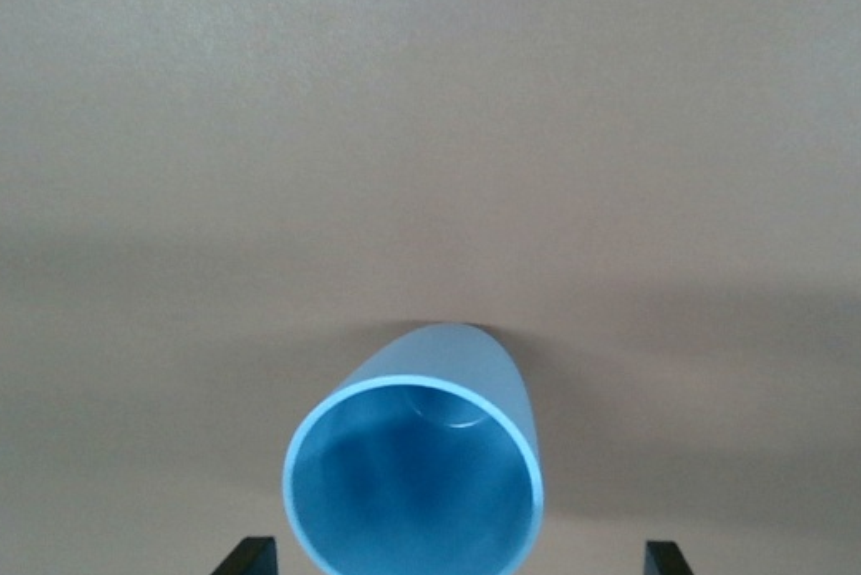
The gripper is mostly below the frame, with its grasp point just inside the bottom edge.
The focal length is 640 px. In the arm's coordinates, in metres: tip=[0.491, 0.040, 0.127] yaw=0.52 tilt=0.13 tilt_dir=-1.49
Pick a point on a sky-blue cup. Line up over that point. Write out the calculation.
Sky-blue cup: pixel (414, 474)
Spot straight below the gripper: (499, 386)
Error right in the image ≈ -0.033 m
Error up in the image ≈ -0.025 m
Image right, in the arm's axes = (cos(yaw), sin(yaw)) = (cos(0.52), sin(0.52)) = (0.868, 0.497)
Image up, in the arm's axes = (-sin(yaw), cos(yaw)) = (-0.497, 0.868)
Move = error right × image right + error up × image up = -0.033 × (0.868, 0.497) + (-0.025) × (-0.497, 0.868) = (-0.016, -0.038) m
Goal = tip + move = (0.491, 0.040) + (-0.016, -0.038) = (0.475, 0.002) m
Length of the move = √((-0.016)² + (-0.038)²) = 0.041 m
Already lined up (within 0.02 m)? 0.041 ≥ 0.02, so no
